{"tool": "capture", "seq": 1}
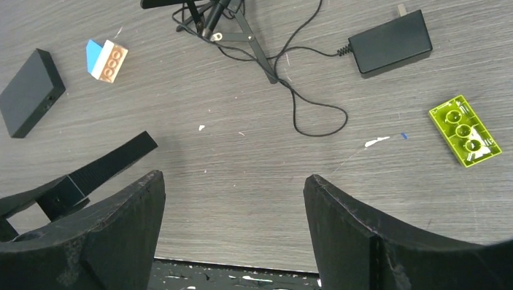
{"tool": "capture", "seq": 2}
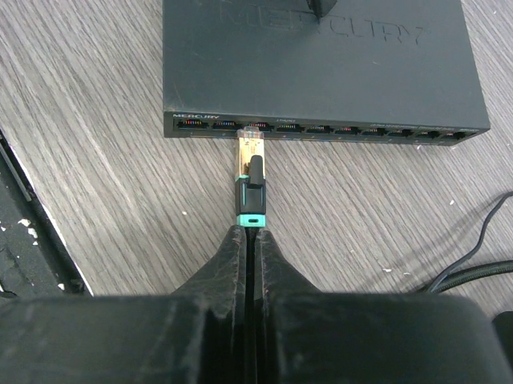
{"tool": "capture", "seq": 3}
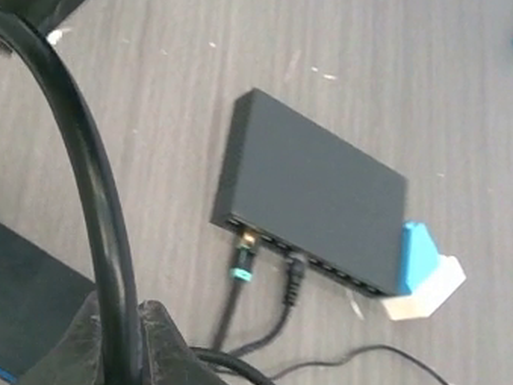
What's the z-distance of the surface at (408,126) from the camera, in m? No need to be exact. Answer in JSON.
{"estimate_m": 0.61}
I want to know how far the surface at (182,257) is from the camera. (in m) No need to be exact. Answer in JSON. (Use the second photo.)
{"estimate_m": 0.14}
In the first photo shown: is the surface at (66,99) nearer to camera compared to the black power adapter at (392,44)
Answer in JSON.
{"estimate": false}
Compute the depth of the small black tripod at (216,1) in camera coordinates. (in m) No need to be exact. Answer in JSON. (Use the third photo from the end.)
{"estimate_m": 0.37}
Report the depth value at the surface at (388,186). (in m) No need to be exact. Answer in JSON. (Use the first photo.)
{"estimate_m": 0.35}
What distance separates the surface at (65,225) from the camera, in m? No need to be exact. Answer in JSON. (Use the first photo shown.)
{"estimate_m": 0.08}
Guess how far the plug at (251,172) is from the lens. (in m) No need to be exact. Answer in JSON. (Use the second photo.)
{"estimate_m": 0.14}
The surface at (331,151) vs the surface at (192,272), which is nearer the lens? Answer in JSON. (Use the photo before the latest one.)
{"estimate": "surface at (192,272)"}
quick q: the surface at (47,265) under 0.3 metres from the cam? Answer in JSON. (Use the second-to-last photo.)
{"estimate": true}
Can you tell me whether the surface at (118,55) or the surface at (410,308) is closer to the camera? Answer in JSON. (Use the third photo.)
{"estimate": "surface at (118,55)"}
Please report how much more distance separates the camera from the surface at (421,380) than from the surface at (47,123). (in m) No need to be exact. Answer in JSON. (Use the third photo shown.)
{"estimate_m": 0.15}
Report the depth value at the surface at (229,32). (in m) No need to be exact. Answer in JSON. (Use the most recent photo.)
{"estimate_m": 0.50}
